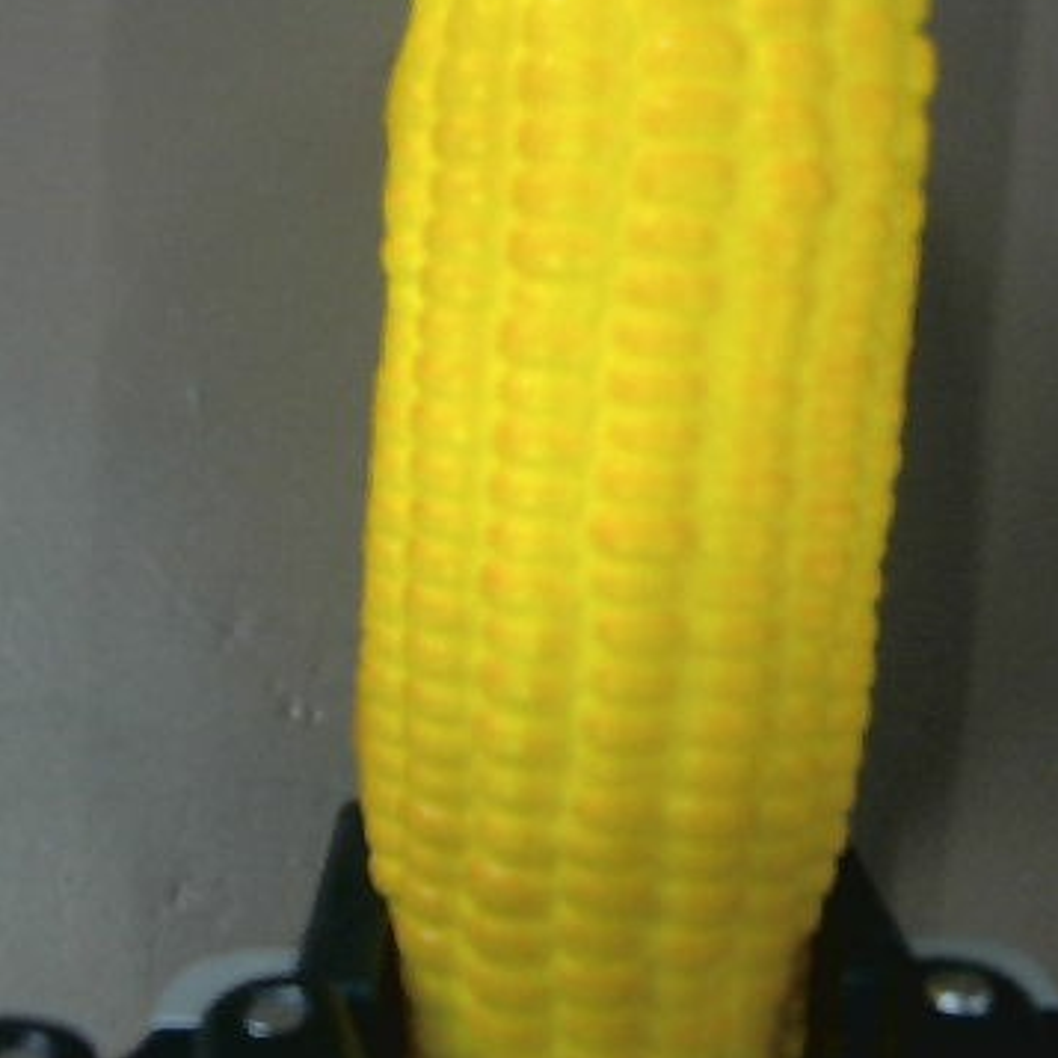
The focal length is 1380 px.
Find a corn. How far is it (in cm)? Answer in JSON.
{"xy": [665, 69], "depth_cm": 10.6}
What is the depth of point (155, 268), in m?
0.15
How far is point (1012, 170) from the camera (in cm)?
15.5
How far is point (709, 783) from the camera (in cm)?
11.1
